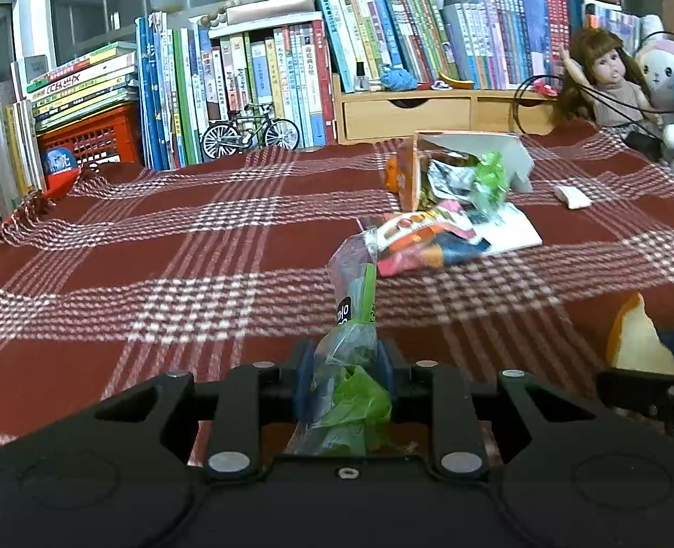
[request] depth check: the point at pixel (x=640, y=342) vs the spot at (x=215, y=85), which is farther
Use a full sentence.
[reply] In this photo, of the point at pixel (x=640, y=342) and the spot at (x=215, y=85), the more distant one is the spot at (x=215, y=85).
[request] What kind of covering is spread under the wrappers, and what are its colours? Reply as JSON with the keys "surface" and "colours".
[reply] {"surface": "plaid woven blanket", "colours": ["reddish brown", "white"]}
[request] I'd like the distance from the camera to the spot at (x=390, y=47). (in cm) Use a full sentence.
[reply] The distance from the camera to the spot at (x=390, y=47) comes out to 65.4 centimetres.
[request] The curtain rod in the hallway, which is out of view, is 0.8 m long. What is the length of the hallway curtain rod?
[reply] The hallway curtain rod is 0.8 m long.
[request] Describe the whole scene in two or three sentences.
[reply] A dark gripper holds a clear and green plastic wrapper above a reddish-brown and white plaid blanket. More crumpled packaging and a small box lie on the blanket ahead. Behind it are rows of books, a model bicycle, a wooden unit with drawers, and a doll beside a soft toy.
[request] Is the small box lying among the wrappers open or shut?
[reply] Open
